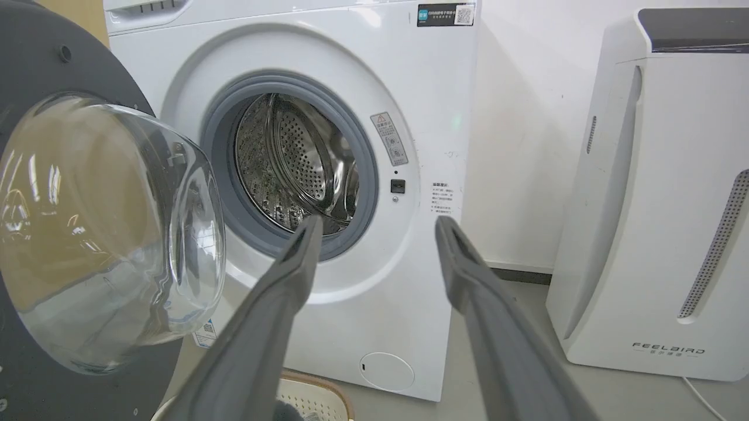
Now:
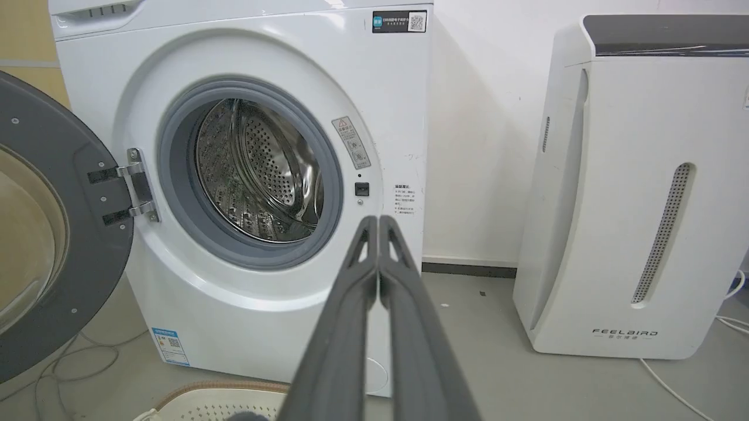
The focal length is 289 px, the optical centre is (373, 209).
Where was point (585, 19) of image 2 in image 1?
[640, 13]
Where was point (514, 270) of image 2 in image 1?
[548, 276]
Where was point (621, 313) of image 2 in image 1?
[665, 327]
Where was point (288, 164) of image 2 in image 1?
[320, 159]
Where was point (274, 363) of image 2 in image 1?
[302, 355]
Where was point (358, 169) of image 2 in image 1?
[395, 165]
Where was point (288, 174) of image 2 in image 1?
[319, 169]
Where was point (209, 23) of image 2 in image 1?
[254, 18]
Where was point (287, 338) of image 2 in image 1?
[316, 330]
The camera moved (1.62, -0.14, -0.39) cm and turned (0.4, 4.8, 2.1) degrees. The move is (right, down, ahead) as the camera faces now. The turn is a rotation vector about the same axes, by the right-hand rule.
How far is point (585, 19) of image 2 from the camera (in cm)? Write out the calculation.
Same point in image 1: (640, 13)
Lens distortion: too large to triangulate
Depth by eye: about 49.8 cm
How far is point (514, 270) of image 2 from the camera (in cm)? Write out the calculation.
Same point in image 1: (548, 276)
Lens distortion: small
Without the rotation = (548, 276) rotated by (-0.4, -4.8, -2.1) degrees = (519, 269)
Parallax in x = 519 - 514 = 5 px, too small to triangulate
Depth by eye: about 99.3 cm
